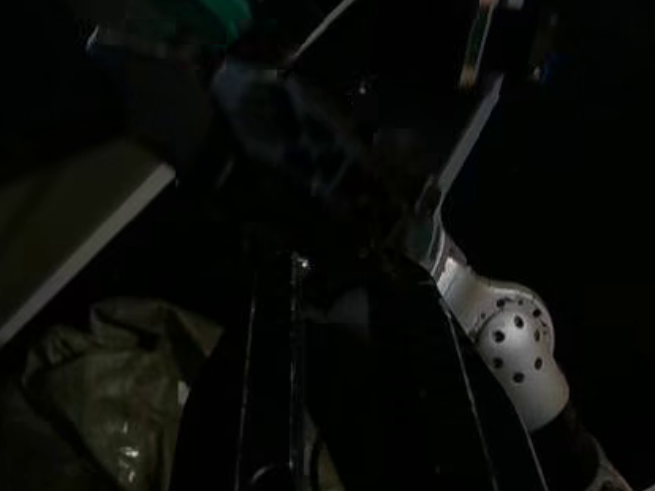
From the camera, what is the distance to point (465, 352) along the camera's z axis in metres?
0.085

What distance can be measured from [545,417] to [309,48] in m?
0.622

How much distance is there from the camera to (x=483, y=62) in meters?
0.232

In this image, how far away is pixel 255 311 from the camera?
0.294 ft

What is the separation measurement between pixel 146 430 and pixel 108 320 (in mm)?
158

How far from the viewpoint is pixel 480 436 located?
2.83 inches

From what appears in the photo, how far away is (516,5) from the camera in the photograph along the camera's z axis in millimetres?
228

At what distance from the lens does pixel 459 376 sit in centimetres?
7.9

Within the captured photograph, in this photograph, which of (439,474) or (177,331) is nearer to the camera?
(439,474)

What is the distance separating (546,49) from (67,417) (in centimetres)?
74.9

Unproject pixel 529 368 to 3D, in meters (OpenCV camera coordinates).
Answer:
(0.092, 0.056, 0.305)

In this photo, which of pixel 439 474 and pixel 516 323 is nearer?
pixel 439 474

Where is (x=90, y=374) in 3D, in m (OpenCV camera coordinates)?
(-0.310, 0.167, 0.823)

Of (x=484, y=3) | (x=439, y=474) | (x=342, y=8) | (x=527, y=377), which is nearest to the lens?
(x=439, y=474)

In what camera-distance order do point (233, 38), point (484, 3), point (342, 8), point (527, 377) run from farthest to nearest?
1. point (342, 8)
2. point (233, 38)
3. point (527, 377)
4. point (484, 3)

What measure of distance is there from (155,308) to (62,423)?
7.69 inches

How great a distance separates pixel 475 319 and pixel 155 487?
25.63 inches

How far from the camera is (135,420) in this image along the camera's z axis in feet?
2.747

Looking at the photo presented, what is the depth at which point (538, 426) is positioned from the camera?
310 mm

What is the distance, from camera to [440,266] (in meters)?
0.278

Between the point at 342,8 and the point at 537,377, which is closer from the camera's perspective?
the point at 537,377

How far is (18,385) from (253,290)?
2.741ft

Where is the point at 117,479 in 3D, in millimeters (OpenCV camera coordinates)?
(-263, 289, 796)
